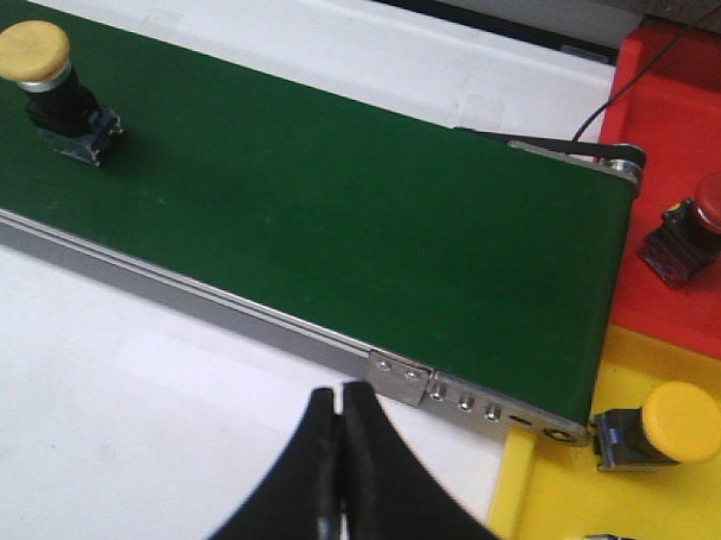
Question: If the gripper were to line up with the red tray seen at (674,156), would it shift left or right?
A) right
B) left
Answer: A) right

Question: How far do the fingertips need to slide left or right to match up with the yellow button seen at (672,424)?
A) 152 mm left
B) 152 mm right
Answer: B) 152 mm right

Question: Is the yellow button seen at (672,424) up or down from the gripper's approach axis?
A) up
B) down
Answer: B) down

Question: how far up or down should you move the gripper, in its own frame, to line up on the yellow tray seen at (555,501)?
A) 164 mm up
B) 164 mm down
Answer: B) 164 mm down

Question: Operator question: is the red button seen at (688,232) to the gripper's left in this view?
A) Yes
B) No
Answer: B) No

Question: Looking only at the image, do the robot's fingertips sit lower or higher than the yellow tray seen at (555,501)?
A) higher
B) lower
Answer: A) higher

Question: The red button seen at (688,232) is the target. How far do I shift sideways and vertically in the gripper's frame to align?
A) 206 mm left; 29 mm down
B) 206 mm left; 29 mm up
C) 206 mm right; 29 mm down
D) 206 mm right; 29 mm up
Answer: C) 206 mm right; 29 mm down

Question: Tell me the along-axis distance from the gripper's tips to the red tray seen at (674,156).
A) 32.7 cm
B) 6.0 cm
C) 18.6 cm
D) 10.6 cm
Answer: A) 32.7 cm

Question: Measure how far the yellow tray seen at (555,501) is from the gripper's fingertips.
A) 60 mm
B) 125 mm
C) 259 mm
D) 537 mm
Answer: C) 259 mm

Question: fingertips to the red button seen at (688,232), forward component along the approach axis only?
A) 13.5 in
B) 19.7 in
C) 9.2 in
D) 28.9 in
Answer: C) 9.2 in

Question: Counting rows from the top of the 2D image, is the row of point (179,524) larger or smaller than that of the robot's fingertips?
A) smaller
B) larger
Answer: B) larger

